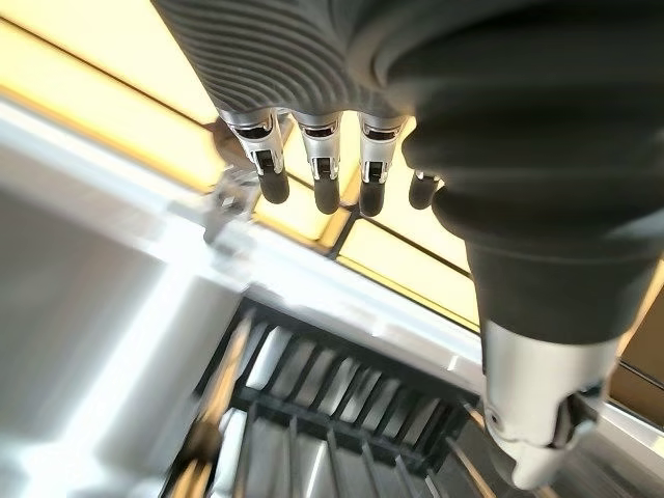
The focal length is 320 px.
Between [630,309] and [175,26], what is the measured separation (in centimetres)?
12.4

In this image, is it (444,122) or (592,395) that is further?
(592,395)

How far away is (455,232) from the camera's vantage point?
78mm

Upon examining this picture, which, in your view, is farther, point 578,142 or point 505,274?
point 505,274

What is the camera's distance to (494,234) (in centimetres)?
6.9

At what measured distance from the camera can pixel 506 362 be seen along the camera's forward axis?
10.3 cm

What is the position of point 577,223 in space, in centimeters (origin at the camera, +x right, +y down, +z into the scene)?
(4.4, -0.8, 6.0)

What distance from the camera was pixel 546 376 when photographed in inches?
3.81

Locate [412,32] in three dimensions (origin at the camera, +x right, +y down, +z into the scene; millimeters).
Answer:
(12, -39, 54)

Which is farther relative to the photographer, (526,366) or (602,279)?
(526,366)

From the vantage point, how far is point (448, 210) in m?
0.076

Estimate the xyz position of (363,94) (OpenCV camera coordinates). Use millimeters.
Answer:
(6, -45, 85)

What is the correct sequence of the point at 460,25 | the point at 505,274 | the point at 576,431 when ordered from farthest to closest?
the point at 576,431 > the point at 505,274 > the point at 460,25

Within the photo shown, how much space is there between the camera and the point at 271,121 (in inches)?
4.96

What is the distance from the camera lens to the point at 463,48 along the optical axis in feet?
0.170

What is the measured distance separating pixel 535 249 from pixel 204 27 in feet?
0.274

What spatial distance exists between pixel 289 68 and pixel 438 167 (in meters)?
0.043

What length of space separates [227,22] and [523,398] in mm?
136

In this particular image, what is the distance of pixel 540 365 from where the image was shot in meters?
0.095

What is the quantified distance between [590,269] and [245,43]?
8.9 centimetres

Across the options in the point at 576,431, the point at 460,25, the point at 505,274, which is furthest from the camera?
the point at 576,431

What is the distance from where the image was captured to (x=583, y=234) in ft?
0.197

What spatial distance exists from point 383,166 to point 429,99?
0.103 meters
